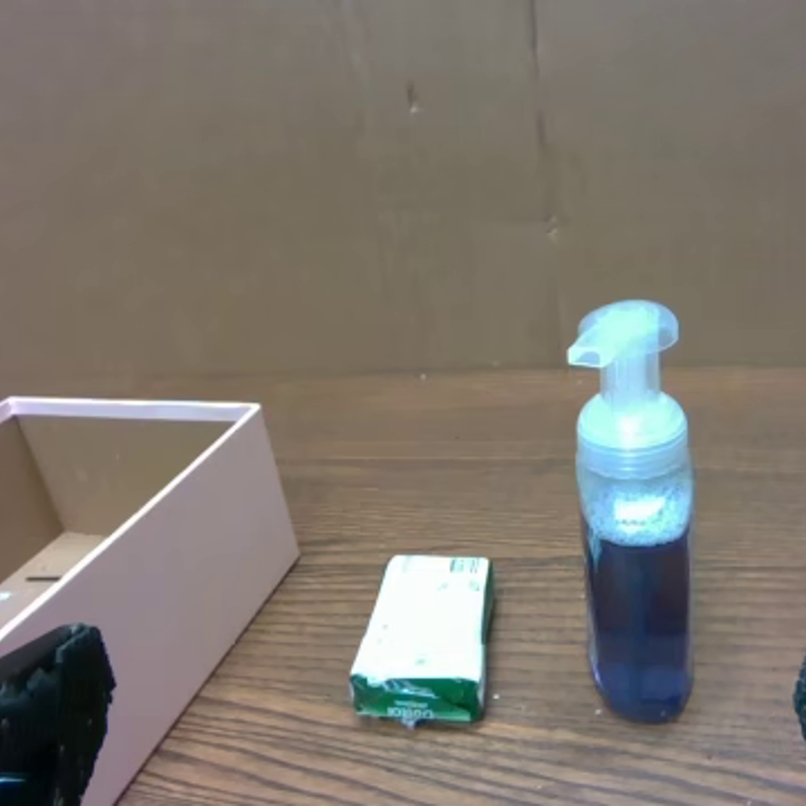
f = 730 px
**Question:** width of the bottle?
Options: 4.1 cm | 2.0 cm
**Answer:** 4.1 cm

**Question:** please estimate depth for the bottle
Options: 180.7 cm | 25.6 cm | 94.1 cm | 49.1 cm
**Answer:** 25.6 cm

